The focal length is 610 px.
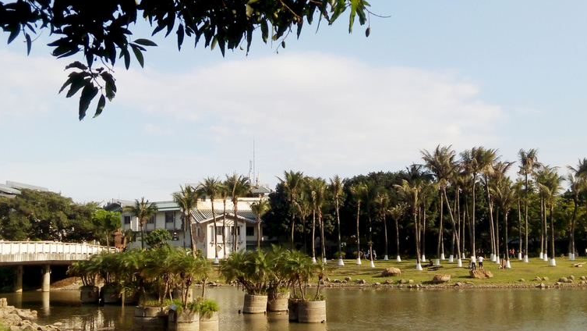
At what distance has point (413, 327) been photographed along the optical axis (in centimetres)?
2924

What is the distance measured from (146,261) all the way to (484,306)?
2225 cm

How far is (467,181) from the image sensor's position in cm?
6556

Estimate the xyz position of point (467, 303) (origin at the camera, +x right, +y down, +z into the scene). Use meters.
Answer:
(11.52, 9.14, 40.37)

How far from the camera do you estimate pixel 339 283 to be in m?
57.1

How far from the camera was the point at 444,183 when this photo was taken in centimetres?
6584

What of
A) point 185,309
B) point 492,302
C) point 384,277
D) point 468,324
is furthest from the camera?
point 384,277

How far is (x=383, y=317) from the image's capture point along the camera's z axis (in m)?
33.2

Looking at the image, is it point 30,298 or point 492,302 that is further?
point 30,298

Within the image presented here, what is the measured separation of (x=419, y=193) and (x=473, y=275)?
12.8 metres

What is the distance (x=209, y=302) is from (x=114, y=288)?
856 inches

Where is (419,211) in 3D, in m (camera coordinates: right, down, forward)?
(15.28, 5.54, 73.88)

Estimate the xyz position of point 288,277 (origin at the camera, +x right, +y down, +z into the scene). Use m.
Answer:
(-0.25, 5.85, 31.54)

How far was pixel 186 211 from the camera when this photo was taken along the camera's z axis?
77903 millimetres

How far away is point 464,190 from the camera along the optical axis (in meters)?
66.7

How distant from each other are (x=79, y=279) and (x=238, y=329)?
39720 millimetres

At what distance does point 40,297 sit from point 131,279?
19977 mm

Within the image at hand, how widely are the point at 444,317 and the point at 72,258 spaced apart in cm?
3144

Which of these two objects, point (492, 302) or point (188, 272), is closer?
point (188, 272)

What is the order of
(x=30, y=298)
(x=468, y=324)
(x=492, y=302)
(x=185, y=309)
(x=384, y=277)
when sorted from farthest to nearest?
(x=384, y=277) > (x=30, y=298) > (x=492, y=302) > (x=468, y=324) > (x=185, y=309)

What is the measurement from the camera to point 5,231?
6098 centimetres

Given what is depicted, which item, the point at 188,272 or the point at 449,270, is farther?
the point at 449,270

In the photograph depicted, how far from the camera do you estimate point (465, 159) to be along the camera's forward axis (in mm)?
65249
